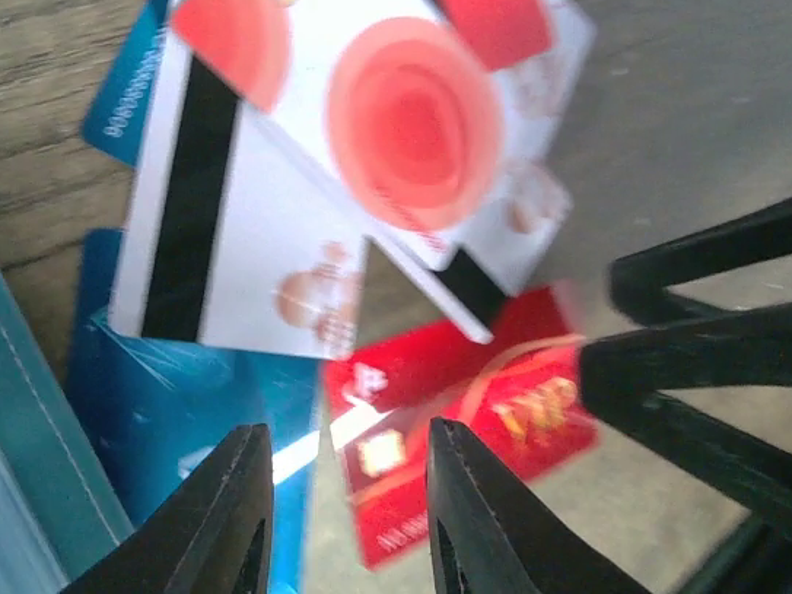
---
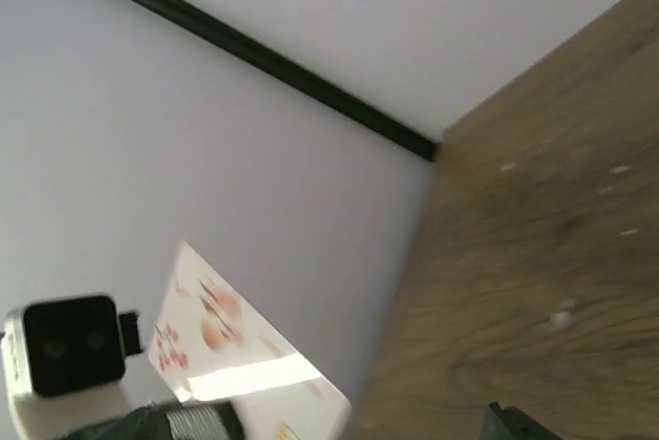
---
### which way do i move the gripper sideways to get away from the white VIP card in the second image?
right

